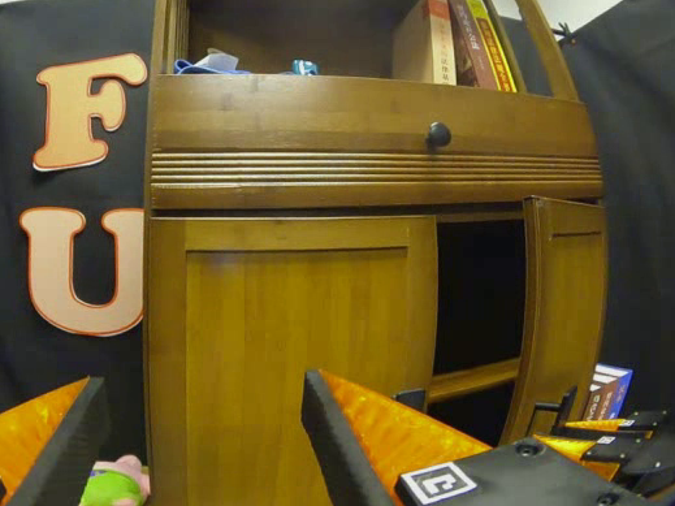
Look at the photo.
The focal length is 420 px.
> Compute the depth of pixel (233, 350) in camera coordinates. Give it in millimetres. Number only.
355
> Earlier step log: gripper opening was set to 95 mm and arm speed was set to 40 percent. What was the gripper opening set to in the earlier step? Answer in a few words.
95 mm
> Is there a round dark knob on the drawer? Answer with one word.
Yes
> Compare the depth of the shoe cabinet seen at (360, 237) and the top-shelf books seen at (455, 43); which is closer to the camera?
shoe cabinet
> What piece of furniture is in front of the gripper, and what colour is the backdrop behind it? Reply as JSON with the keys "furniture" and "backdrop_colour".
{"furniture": "wooden cabinet", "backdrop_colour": "black"}
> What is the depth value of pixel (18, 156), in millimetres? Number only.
664
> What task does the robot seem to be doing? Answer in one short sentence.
It seems to be opening or closing a cabinet door.
